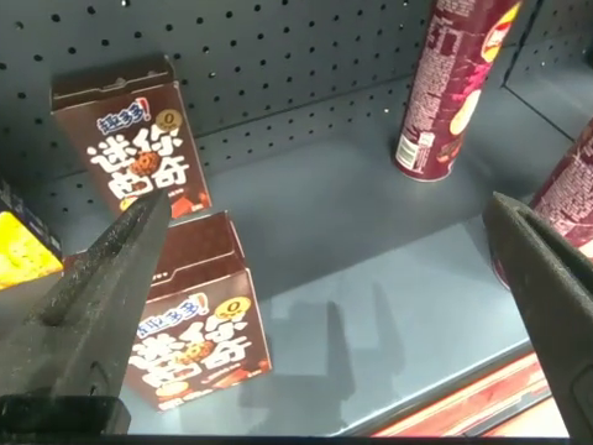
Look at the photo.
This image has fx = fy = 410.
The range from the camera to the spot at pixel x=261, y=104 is 409 mm.
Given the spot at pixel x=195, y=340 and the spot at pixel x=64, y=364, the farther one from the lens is the spot at pixel x=195, y=340.
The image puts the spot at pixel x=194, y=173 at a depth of 378 mm.
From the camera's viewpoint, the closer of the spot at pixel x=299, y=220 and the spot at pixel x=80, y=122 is the spot at pixel x=80, y=122.
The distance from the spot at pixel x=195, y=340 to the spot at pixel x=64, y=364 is 172 mm.
